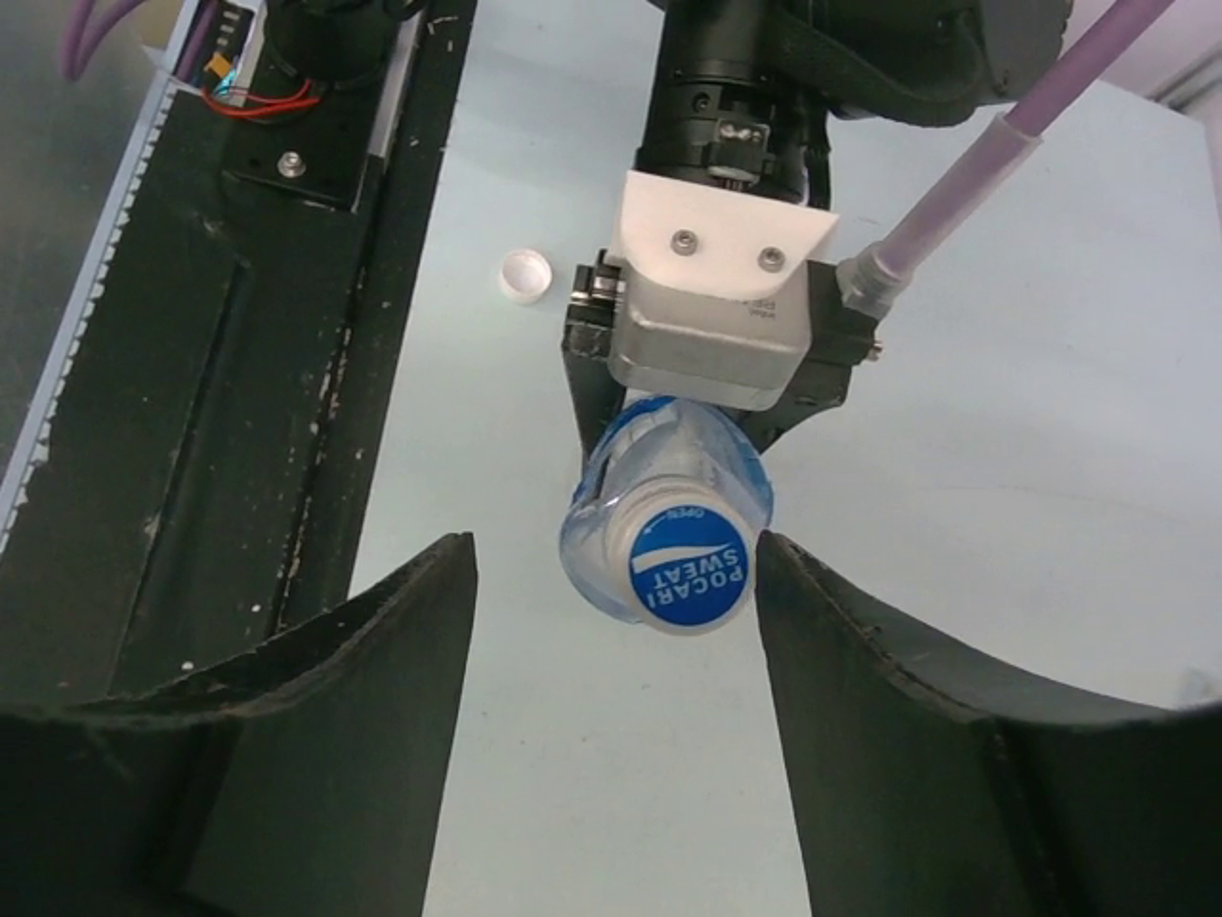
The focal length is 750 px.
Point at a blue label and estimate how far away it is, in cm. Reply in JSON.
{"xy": [690, 562], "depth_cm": 14.7}
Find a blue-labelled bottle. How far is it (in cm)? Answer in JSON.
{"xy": [669, 516], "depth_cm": 14.8}
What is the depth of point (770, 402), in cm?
17.8
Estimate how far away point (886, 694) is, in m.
0.077
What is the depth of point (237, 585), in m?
0.363
